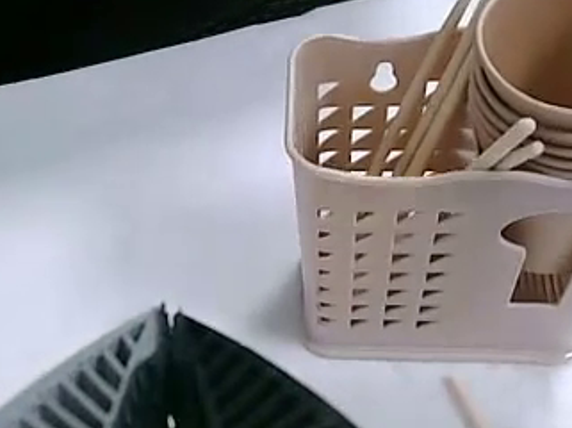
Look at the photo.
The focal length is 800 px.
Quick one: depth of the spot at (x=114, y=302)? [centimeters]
44.3
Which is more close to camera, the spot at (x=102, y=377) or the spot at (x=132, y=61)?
spot at (x=102, y=377)
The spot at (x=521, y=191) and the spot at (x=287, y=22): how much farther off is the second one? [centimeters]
27.6
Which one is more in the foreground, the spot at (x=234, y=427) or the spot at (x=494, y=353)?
spot at (x=234, y=427)
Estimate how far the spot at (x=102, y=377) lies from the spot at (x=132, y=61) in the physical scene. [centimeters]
47.0
